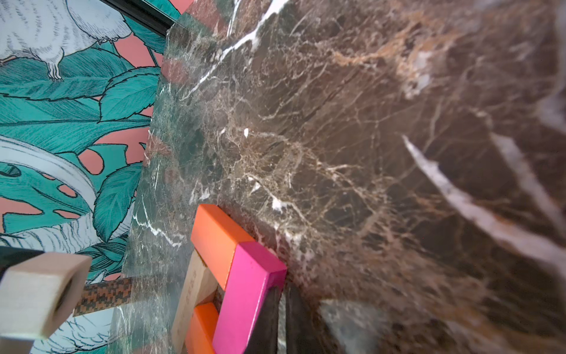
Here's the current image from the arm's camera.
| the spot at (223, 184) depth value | 16.1 cm |
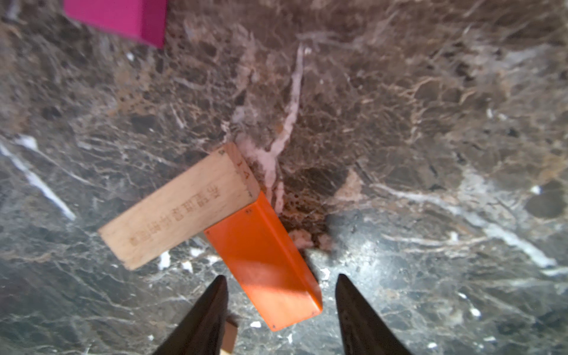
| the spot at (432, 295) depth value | 10.4 cm |
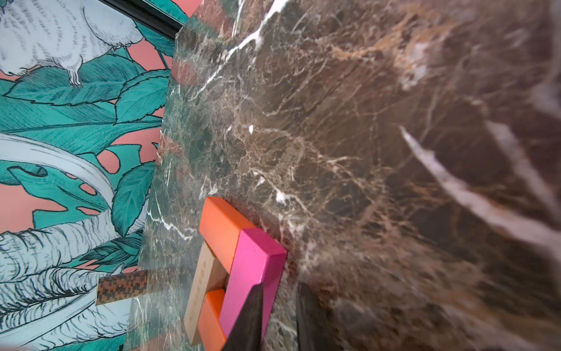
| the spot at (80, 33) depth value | 35.5 cm |
